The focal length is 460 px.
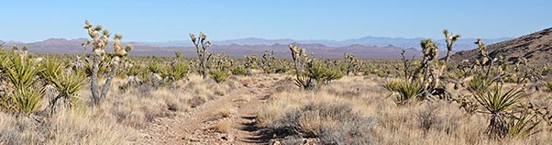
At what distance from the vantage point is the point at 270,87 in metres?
27.6

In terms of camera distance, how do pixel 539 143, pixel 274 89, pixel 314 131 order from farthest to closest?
pixel 274 89
pixel 314 131
pixel 539 143

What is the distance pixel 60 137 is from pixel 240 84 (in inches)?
821

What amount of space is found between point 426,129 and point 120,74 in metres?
22.9

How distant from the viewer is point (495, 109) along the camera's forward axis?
877cm

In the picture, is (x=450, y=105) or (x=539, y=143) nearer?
(x=539, y=143)

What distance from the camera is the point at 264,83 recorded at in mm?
30584

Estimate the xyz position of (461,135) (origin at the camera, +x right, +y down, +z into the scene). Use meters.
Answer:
(3.36, 1.15, 8.59)

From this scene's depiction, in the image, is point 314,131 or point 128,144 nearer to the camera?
point 128,144

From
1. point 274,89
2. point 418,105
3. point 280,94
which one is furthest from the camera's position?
point 274,89

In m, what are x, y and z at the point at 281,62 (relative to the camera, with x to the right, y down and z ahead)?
(0.62, -1.31, 63.78)

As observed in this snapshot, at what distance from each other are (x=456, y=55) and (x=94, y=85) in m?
73.8

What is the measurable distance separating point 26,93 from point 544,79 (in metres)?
32.6

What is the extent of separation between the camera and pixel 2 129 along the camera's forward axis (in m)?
7.79

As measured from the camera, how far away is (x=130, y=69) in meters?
24.9

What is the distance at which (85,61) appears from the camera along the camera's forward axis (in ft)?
52.6

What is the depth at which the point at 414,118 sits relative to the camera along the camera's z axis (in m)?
10.7

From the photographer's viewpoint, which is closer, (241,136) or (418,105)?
(241,136)

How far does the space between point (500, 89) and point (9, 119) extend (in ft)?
31.6

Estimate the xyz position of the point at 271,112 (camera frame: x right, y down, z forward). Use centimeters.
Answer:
(-12, 108, 1245)

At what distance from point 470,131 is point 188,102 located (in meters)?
10.4

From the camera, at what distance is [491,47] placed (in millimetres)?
73135

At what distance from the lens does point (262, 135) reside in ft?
35.1
